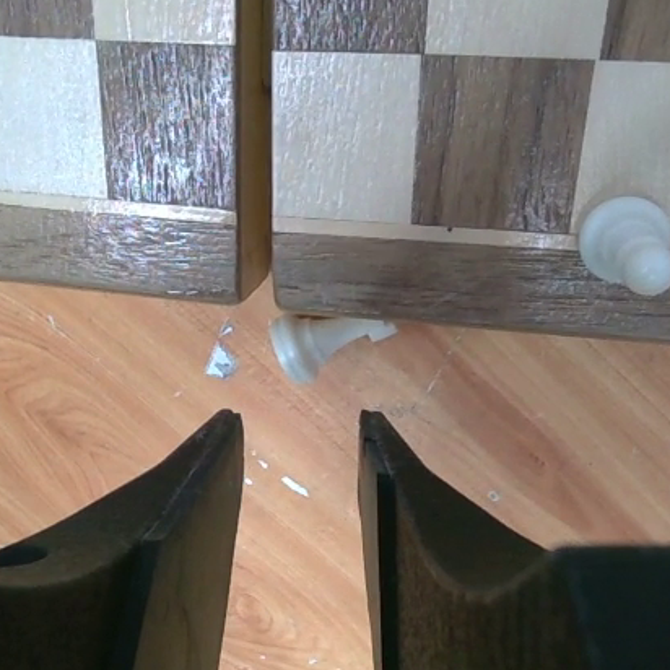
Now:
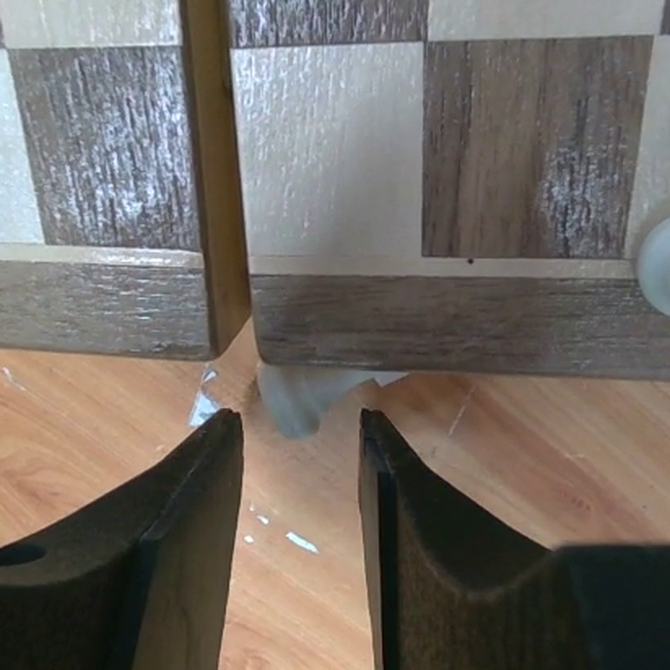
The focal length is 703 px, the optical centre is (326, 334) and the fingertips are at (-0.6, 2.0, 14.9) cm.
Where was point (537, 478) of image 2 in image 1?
[501, 435]
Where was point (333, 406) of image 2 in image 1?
[331, 358]
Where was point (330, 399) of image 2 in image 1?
[330, 350]
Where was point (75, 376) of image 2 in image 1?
[110, 326]
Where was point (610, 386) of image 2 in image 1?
[562, 352]
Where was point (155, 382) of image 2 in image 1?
[179, 334]
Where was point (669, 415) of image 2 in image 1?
[612, 382]
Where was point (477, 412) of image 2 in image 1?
[452, 373]
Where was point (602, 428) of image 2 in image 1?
[556, 391]
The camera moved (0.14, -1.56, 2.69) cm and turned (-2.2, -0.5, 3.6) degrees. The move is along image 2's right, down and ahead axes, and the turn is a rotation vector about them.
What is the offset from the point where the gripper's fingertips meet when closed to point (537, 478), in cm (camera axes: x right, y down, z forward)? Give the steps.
In image 1: (501, 435)
Lens distortion: small
Without the rotation = (501, 435) rotated by (2.2, 0.5, -3.6) degrees = (512, 396)
Parallax in y = 396 − 478 = -82 px
Pixels from centre = 396 − 334 = 62 px
Depth = (focal length × move down − pixels from centre × move ahead) ÷ parallax = (703 × (-1.56) − 62 × 2.69) ÷ (-82) = (-1096.68 − 166.78) ÷ (-82) = -1263.46 ÷ (-82) = 15.4 cm
Right of the camera = (x − centre x) × depth ÷ focal length = (537 − 326) × 15.4 ÷ 703 = 4.6 cm
Down from the camera = (y − centre y) × depth ÷ focal length = (478 − 334) × 15.4 ÷ 703 = 3.2 cm
From the fingertips = (right, down, depth) − fingertips = (4.6, 3.2, 15.4) − (-0.6, 2.0, 14.9) = (5.2, 1.2, 0.5) cm
If I closed now, would that point be between the fingertips? no
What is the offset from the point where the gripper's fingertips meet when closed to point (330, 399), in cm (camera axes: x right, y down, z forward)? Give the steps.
In image 1: (330, 350)
Lens distortion: small
Without the rotation = (330, 350) rotated by (2.2, 0.5, -3.6) degrees = (336, 323)
Parallax in y = 323 − 399 = -76 px
Pixels from centre = 323 − 334 = -11 px
Depth = (focal length × move down − pixels from centre × move ahead) ÷ parallax = (703 × (-1.56) − (-11) × 2.69) ÷ (-76) = (-1096.68 − (-29.59)) ÷ (-76) = -1067.09 ÷ (-76) = 14.0 cm
Right of the camera = (x − centre x) × depth ÷ focal length = (330 − 326) × 14.0 ÷ 703 = 0.1 cm
Down from the camera = (y − centre y) × depth ÷ focal length = (399 − 334) × 14.0 ÷ 703 = 1.3 cm
From the fingertips = (right, down, depth) − fingertips = (0.1, 1.3, 14.0) − (-0.6, 2.0, 14.9) = (0.7, -0.7, -0.9) cm
If I closed now, would that point be between the fingertips? maybe
